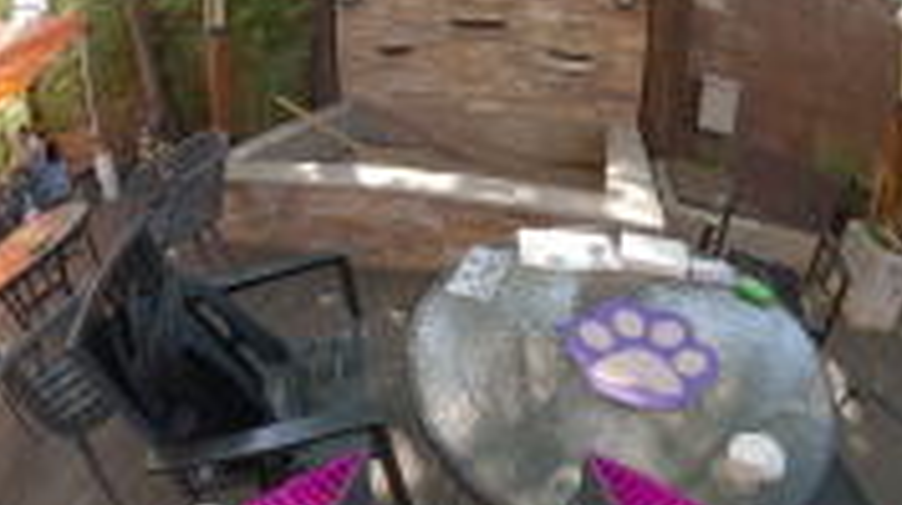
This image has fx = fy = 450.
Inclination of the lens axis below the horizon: 29°
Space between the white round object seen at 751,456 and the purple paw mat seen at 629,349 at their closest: 99 mm
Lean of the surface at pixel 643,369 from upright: 89°
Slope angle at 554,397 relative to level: 0°
